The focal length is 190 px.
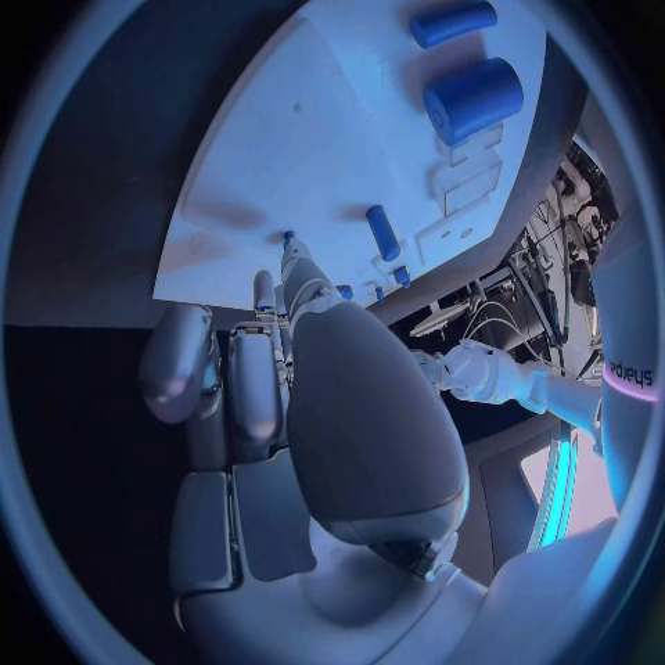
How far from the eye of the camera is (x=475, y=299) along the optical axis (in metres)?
1.14

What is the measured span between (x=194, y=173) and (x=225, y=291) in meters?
0.14

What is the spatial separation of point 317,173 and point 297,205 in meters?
0.03

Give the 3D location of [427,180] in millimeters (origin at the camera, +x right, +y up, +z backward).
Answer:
(96, 116, -140)

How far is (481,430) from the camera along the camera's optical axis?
2127mm

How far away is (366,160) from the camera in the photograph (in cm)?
11.3

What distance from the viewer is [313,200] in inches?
5.28

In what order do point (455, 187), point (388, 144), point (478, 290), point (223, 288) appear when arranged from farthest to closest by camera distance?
point (478, 290) → point (223, 288) → point (455, 187) → point (388, 144)

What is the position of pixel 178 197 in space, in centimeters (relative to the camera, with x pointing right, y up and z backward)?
(-10.5, 7.6, -9.2)

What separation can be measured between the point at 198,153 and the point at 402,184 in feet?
0.53

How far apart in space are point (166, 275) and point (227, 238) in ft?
0.26

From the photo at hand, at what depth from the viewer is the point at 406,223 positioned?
19.3 centimetres

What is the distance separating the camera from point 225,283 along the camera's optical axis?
7.54 inches

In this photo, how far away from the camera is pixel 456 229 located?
21.8 centimetres

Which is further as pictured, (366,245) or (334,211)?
(366,245)

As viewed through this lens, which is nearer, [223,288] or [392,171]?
[392,171]

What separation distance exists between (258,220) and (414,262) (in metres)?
0.26

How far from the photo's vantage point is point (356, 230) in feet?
0.60

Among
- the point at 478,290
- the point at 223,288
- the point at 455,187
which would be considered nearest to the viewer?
the point at 455,187

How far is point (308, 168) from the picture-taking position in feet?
0.35

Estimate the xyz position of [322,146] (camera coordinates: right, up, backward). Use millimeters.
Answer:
(-3, 95, -97)

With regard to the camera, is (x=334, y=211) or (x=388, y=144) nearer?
(x=388, y=144)

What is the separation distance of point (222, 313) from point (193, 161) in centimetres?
19.2
